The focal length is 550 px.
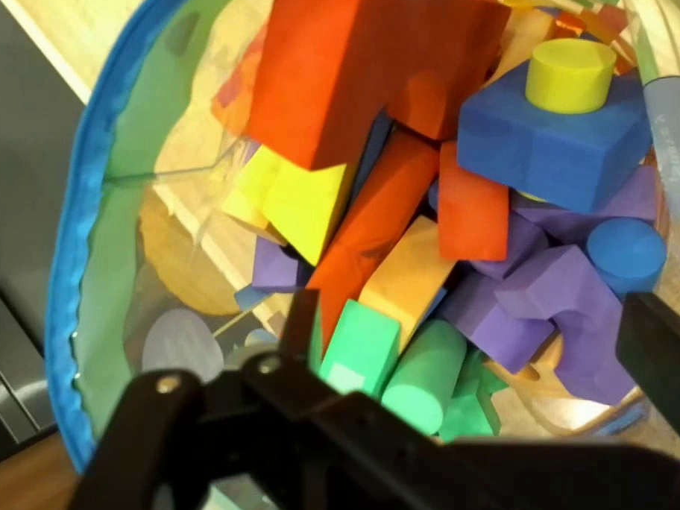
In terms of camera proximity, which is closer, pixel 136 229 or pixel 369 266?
pixel 136 229

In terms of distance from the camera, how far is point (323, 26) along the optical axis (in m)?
0.195

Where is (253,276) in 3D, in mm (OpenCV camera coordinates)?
(-62, 15, 404)

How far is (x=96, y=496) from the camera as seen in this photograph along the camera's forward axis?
82 millimetres

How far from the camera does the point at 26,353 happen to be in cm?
237.3

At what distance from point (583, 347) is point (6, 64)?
2370mm

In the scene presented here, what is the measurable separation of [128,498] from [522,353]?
26.6 cm

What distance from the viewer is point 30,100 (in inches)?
81.67

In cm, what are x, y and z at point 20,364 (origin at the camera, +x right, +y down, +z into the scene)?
(-130.7, 45.2, 233.1)

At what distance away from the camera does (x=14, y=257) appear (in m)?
2.345

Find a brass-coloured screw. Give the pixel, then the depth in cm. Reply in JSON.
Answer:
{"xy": [168, 384], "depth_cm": 10.6}

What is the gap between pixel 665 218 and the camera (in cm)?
27.6

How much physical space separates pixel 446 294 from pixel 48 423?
7.672 feet

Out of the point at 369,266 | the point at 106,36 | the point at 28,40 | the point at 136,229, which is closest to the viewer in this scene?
the point at 136,229

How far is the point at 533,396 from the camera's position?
1.138ft

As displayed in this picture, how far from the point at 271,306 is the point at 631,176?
9.89 inches

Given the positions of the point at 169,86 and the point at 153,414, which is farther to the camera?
the point at 169,86

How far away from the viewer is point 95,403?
0.907 ft
